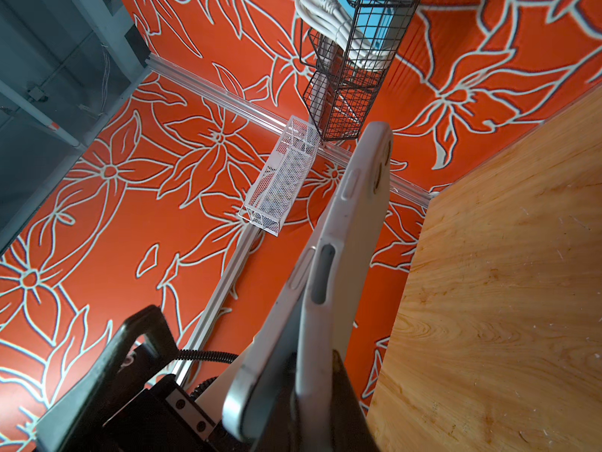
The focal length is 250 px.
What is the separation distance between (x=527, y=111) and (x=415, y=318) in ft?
1.363

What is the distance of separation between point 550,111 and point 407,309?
0.437m

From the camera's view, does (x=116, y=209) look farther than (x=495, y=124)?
Yes

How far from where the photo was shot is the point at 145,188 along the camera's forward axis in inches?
28.23

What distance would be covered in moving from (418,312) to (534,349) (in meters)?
0.264

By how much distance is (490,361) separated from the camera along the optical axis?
0.314 meters

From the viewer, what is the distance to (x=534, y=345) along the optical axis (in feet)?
0.874

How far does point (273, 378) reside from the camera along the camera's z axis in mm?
86

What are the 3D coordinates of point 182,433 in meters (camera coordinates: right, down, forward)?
(-0.075, 0.123, 0.169)

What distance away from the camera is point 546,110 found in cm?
39.7

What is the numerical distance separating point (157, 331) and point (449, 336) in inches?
16.88

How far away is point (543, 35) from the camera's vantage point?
325 millimetres

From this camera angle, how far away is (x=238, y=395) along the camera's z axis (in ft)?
0.268

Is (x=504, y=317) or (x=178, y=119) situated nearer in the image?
(x=504, y=317)

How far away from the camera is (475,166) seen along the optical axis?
0.568 m

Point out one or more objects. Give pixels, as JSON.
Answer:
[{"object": "case", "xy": [356, 219]}]

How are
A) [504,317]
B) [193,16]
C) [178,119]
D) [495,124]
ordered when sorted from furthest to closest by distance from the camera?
[178,119], [193,16], [495,124], [504,317]

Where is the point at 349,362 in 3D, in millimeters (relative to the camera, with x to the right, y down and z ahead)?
(124, 322, 645)
